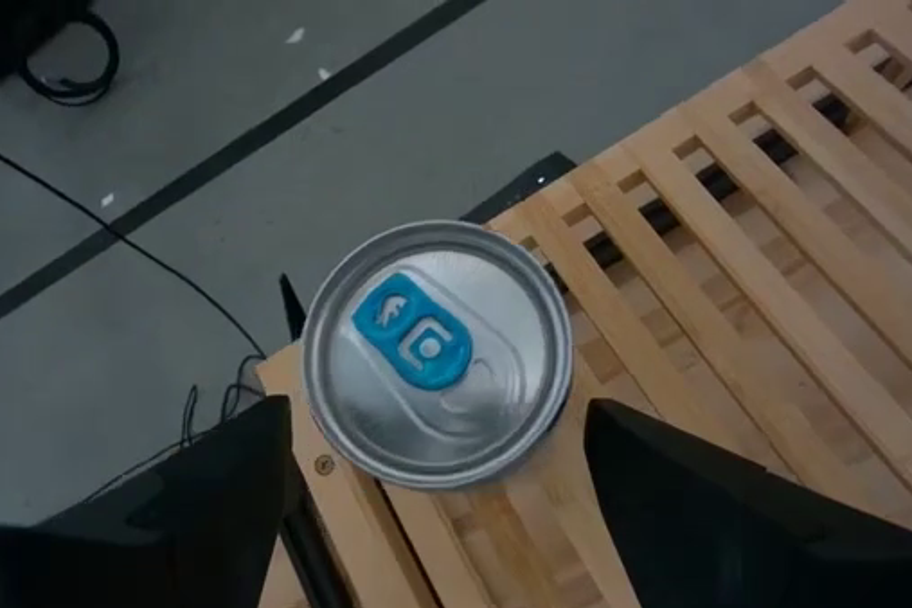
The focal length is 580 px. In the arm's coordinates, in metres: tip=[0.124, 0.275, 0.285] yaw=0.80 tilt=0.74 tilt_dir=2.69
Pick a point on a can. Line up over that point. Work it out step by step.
Can: pixel (439, 351)
Spot straight below the gripper: (453, 430)
Offset right in the image: about -0.001 m
Offset up in the image: about 0.014 m
Image right, in the arm's axes = (cos(yaw), sin(yaw)) = (cos(0.80), sin(0.80)) = (0.697, 0.717)
Image up, in the arm's axes = (-sin(yaw), cos(yaw)) = (-0.717, 0.697)
Move = offset right * image right + offset up * image up = -0.001 * (0.697, 0.717) + 0.014 * (-0.717, 0.697) = (-0.011, 0.009) m
Goal = tip + move = (0.124, 0.275) + (-0.011, 0.009) = (0.113, 0.284) m
Length of the move = sqrt((-0.011)^2 + 0.009^2) = 0.014 m
Lined up before the move (within 0.02 m)? 0.014 < 0.02, so yes
